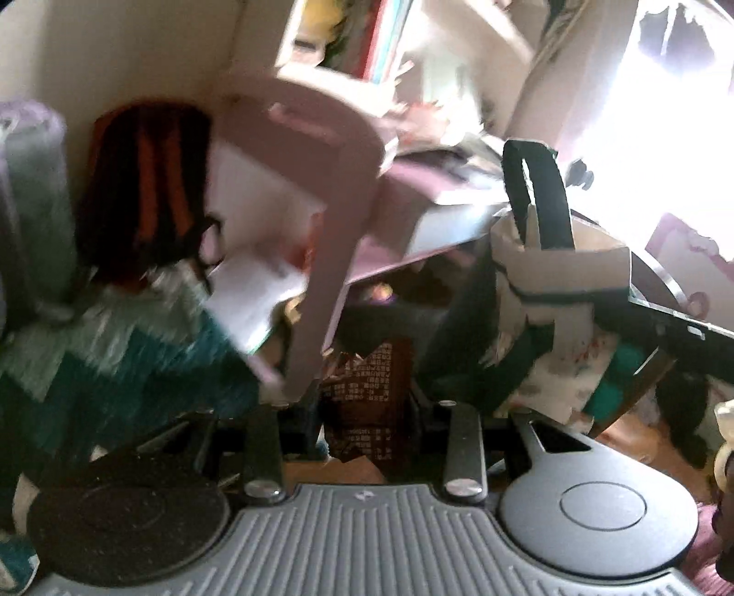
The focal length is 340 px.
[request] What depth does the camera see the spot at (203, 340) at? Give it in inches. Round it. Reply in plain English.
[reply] The distance from the camera to the spot at (203, 340) is 22 inches.
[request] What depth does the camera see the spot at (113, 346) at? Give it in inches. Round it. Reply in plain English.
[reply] The distance from the camera to the spot at (113, 346) is 19 inches.
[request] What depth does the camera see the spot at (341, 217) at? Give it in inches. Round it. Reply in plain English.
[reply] The distance from the camera to the spot at (341, 217) is 17 inches.
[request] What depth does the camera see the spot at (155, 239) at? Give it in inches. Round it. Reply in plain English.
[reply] The distance from the camera to the spot at (155, 239) is 23 inches.
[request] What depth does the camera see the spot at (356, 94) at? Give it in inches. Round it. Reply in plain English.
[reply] The distance from the camera to the spot at (356, 94) is 24 inches.
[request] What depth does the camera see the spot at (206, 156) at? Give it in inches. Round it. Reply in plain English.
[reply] The distance from the camera to the spot at (206, 156) is 24 inches.
